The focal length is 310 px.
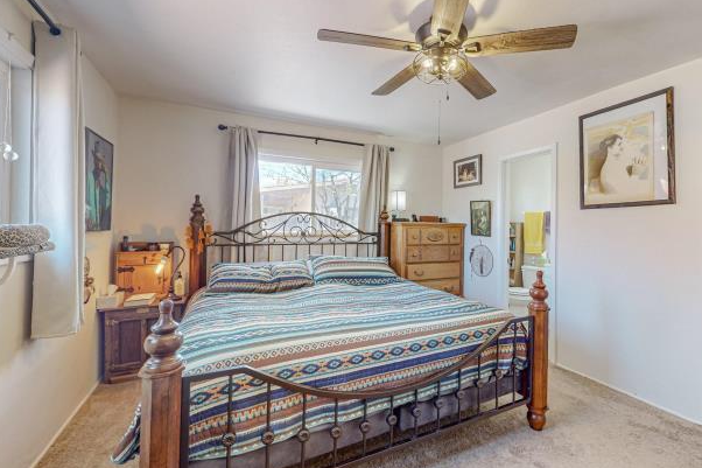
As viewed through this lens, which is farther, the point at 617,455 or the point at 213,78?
the point at 213,78

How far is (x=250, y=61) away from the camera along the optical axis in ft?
7.69

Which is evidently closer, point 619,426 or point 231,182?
point 619,426

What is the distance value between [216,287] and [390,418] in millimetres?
1712

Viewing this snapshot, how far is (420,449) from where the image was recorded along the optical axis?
6.10ft

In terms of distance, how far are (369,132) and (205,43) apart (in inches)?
90.8

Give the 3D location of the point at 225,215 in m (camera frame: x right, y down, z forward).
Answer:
(-1.37, -0.20, 3.39)

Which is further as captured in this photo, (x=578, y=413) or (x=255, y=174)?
(x=255, y=174)

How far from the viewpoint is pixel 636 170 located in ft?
8.42

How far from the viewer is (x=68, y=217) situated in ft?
5.72

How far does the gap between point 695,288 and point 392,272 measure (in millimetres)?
2294

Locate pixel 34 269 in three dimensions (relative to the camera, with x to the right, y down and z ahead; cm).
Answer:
(-171, 19, 168)

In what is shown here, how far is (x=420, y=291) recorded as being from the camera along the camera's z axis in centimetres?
271

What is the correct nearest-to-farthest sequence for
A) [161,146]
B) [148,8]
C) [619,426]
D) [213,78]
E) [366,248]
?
1. [148,8]
2. [619,426]
3. [213,78]
4. [161,146]
5. [366,248]

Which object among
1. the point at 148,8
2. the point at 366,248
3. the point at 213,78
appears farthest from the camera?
the point at 366,248

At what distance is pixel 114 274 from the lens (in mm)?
2909

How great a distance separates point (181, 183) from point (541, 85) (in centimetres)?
354

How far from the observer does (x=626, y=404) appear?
2445 millimetres

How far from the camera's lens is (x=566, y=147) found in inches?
123

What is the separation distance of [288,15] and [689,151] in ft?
9.71

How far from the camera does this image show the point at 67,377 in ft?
6.83

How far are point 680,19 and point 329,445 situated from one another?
3048 mm

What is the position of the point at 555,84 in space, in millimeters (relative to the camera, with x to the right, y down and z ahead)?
(1753, -1277, 2658)
